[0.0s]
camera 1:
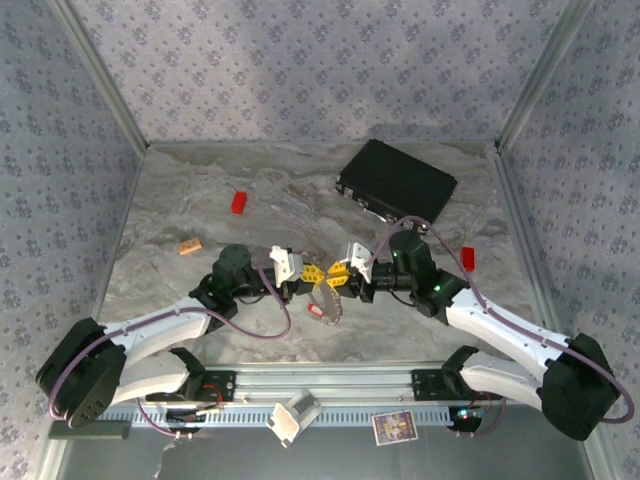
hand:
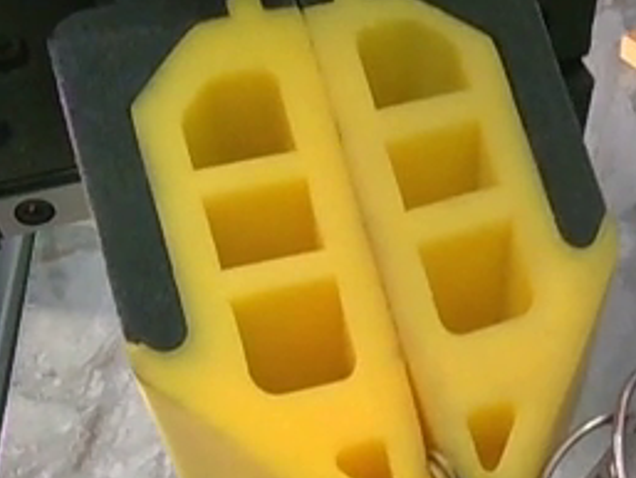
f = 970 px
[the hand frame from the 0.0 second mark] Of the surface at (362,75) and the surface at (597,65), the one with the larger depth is the surface at (597,65).
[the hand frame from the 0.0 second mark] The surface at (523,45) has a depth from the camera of 107 millimeters.
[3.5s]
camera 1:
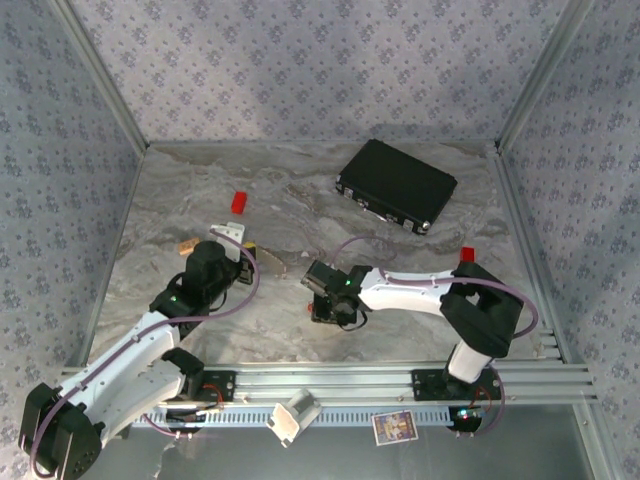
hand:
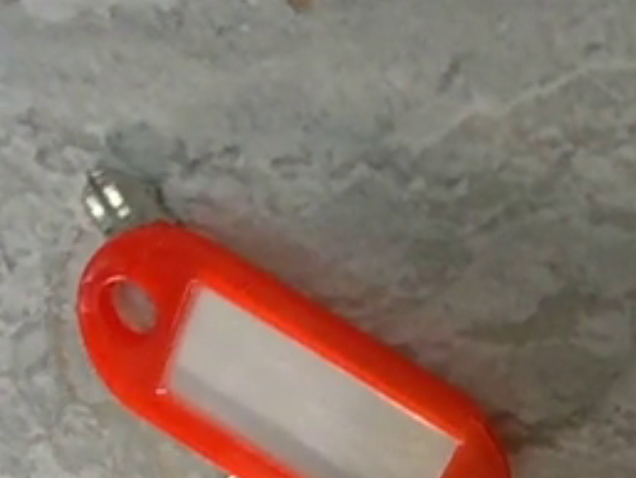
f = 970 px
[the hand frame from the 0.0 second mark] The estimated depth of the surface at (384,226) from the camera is 99 millimeters.
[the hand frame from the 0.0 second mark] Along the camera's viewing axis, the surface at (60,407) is 370 millimeters out.
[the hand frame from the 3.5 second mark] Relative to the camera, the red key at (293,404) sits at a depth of 99 millimeters.
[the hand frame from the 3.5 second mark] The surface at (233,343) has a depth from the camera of 98 millimeters.
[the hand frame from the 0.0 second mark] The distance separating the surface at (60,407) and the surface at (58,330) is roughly 41 millimeters.
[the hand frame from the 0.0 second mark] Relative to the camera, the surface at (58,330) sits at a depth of 401 millimeters.
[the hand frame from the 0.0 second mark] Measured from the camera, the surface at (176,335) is 94 millimeters away.
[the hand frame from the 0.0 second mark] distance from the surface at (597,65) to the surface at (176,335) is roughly 457 millimeters
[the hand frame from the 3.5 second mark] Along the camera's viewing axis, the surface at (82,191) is 103 millimeters out.
